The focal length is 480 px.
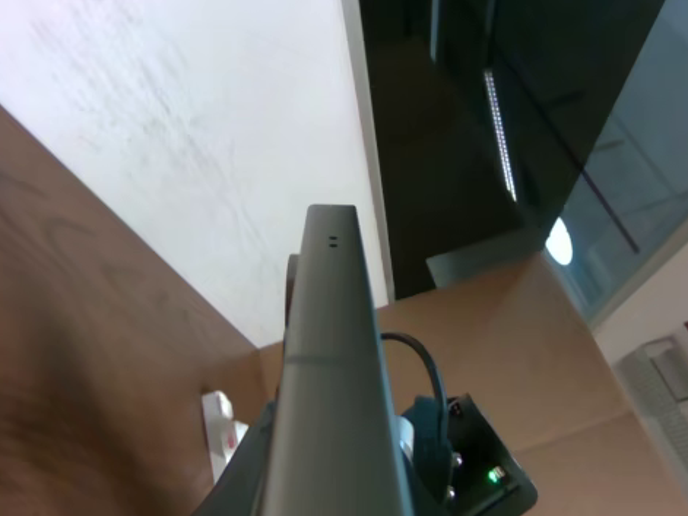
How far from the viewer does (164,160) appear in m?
0.59

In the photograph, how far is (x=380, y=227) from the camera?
892 millimetres

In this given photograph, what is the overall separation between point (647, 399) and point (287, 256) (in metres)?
3.06

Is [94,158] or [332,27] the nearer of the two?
[332,27]

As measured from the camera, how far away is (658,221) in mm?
2113

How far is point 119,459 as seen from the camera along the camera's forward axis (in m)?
0.47

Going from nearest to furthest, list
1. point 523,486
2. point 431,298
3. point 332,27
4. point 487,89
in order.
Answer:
1. point 523,486
2. point 332,27
3. point 487,89
4. point 431,298

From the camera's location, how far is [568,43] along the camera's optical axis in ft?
2.14

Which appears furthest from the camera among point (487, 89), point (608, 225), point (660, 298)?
point (608, 225)

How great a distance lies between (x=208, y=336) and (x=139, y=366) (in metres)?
0.30

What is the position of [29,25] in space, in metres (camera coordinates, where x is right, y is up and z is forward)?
(-0.277, 0.205, 0.407)

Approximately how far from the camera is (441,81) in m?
0.63

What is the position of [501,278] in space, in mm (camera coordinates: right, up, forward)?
(392, -51, 1191)

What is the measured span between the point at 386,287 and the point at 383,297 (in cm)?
5.3

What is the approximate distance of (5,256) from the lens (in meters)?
0.40

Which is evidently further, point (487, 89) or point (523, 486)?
point (487, 89)

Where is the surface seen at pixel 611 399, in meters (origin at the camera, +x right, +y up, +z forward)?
(0.565, -0.300, 1.010)

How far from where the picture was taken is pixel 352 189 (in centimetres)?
76.0

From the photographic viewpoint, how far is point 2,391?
349mm

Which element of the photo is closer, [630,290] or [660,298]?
[630,290]

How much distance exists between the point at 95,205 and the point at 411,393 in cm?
77.0

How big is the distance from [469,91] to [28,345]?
0.60m

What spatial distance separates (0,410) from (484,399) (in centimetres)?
92.8
